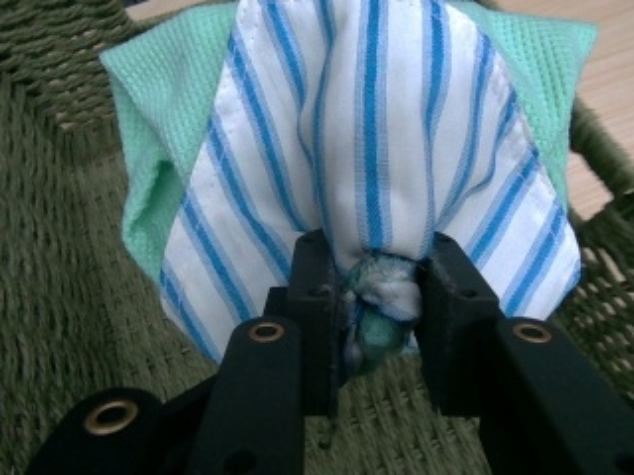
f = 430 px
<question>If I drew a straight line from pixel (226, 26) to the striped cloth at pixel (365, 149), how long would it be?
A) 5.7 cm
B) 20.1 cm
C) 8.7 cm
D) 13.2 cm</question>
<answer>A</answer>
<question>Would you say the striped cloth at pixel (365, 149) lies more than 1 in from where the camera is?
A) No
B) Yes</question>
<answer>B</answer>
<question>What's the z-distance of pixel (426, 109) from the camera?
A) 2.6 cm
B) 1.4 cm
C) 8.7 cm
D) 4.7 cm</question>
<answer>C</answer>
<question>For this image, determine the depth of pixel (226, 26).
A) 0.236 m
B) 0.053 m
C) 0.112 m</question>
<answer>C</answer>
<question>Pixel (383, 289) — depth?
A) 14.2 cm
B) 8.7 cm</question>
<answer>B</answer>
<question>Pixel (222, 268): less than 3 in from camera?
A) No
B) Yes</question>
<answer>A</answer>
